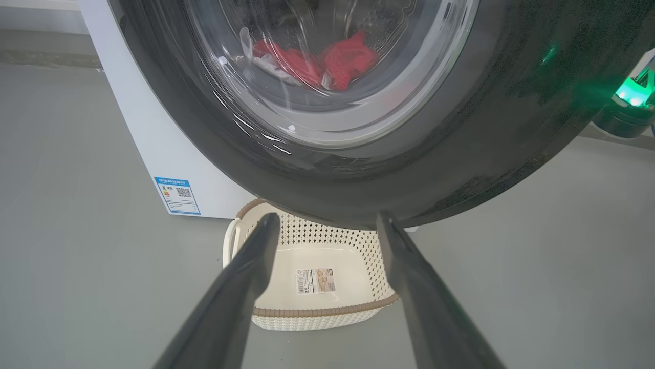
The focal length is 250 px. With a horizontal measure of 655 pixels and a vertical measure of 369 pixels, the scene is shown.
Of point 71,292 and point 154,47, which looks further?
point 71,292

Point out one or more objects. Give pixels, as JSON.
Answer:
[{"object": "basket", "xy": [317, 310]}, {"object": "glass", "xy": [343, 59]}]

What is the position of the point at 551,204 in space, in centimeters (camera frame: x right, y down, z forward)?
(75.4, 1.9, 82.2)

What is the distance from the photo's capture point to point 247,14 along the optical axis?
1.184 ft

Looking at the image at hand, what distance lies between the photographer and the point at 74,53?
2.884 ft

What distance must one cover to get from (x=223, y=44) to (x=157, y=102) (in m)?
0.132

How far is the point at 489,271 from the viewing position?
60.1 centimetres

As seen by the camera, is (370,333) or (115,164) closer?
(370,333)

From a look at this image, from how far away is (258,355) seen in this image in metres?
0.423

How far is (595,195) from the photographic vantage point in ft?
2.941

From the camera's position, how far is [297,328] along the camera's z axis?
40.3 cm

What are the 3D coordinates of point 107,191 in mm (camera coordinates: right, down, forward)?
(-538, -18, 600)

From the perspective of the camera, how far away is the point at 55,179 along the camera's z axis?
23.60 inches

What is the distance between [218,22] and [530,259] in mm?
849

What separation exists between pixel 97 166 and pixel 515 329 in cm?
107.1

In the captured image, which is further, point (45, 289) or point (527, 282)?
point (527, 282)

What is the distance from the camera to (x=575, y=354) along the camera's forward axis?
1.593 ft

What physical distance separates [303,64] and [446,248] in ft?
1.764
